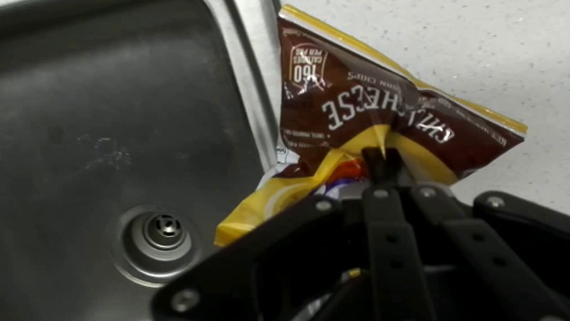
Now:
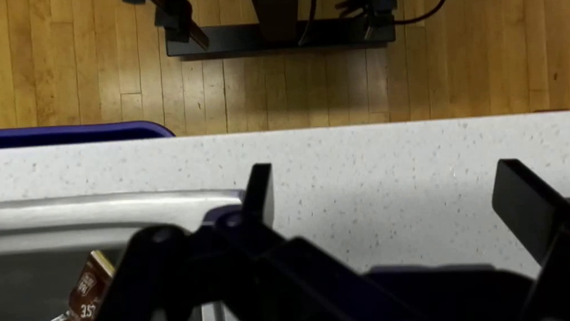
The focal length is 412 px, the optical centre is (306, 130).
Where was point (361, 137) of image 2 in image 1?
out of view
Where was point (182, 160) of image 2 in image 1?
out of view
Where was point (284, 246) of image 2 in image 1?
on the gripper
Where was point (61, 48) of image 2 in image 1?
out of view
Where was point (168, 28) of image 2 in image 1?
out of view
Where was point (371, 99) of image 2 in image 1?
out of view
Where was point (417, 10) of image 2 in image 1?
out of view
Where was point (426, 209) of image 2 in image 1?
out of view
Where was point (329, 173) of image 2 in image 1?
out of view
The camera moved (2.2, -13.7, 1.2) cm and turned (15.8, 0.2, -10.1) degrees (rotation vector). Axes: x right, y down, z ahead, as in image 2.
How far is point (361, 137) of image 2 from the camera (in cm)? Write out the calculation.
Match in image 1: out of view, so can't triangulate
Estimated depth: about 31.7 cm
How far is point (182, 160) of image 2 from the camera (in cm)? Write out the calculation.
Match in image 1: out of view, so can't triangulate
Estimated depth: about 31.3 cm
